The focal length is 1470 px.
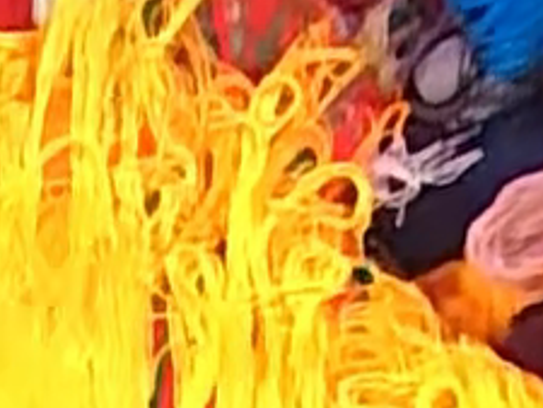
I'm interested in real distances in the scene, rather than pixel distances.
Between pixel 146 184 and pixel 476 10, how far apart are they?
22.2 cm

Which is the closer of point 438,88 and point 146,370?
point 146,370

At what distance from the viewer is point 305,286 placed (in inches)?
30.85

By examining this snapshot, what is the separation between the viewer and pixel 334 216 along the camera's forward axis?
809 mm

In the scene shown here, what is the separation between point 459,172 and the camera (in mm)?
795

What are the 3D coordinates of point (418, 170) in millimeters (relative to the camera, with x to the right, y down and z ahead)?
(79, -18, 797)

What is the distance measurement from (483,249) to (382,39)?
19.4 cm

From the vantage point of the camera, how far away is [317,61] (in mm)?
865

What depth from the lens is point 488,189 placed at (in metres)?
0.789

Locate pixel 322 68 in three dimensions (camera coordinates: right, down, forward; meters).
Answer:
(0.029, -0.078, 0.859)

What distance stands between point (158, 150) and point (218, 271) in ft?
0.434

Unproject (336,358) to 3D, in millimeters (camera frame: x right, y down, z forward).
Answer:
(32, 76, 728)

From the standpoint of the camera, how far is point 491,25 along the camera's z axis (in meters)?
0.780

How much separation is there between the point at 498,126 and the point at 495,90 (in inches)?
0.84

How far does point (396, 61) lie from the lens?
2.918ft

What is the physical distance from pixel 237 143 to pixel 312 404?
0.672ft

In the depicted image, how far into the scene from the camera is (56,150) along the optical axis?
868 mm

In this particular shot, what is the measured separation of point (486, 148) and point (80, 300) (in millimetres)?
230

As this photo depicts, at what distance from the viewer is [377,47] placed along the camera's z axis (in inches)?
35.85
